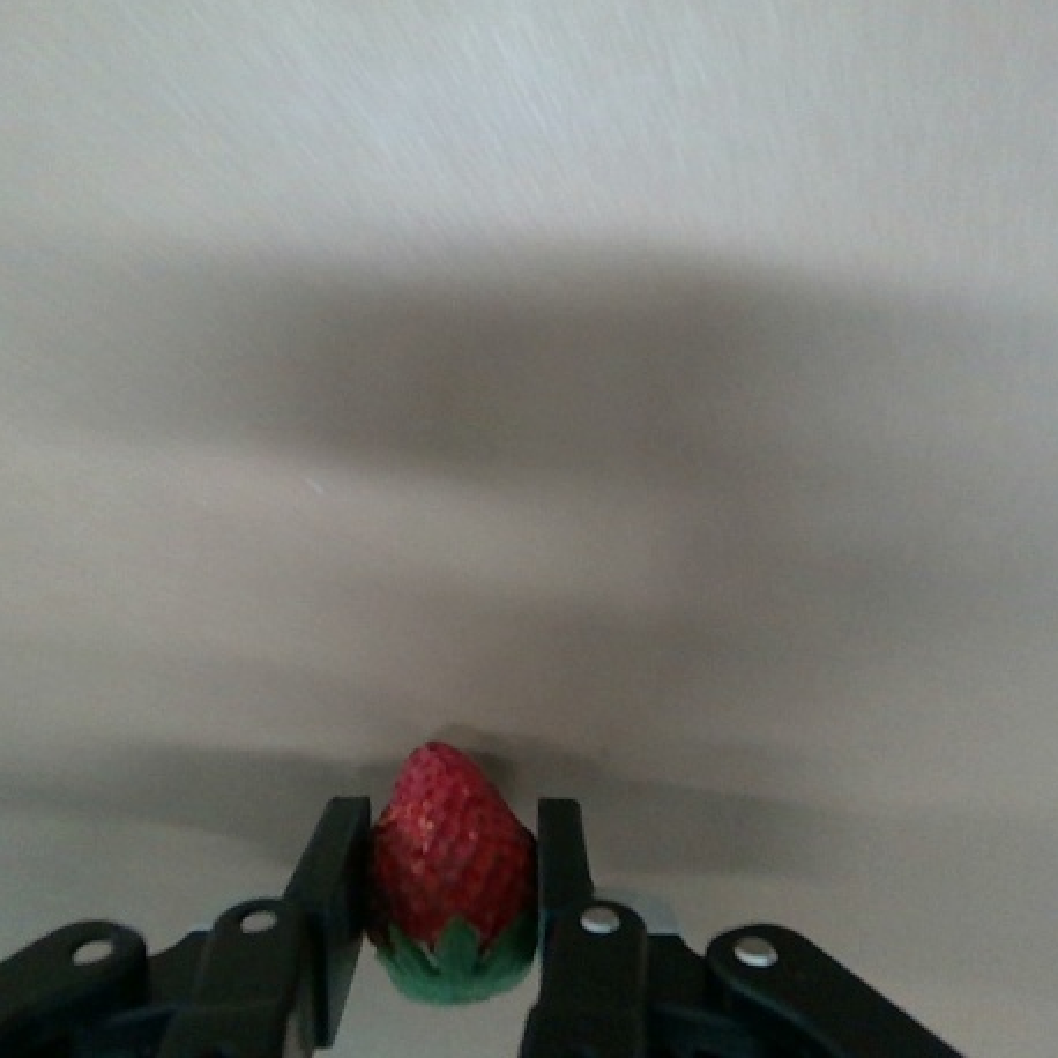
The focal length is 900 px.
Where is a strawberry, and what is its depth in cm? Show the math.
Location: (449, 925)
Endpoints: (451, 747), (451, 1001)
Apparent size = 1001 - 747 = 254 px
Real size ~ 3.9 cm
Depth = focal length * real size / apparent size = 900 * 3.9 / 254 = 13.8 cm
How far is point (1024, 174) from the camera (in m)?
0.127
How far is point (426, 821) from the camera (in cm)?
14.2
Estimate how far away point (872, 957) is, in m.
0.172
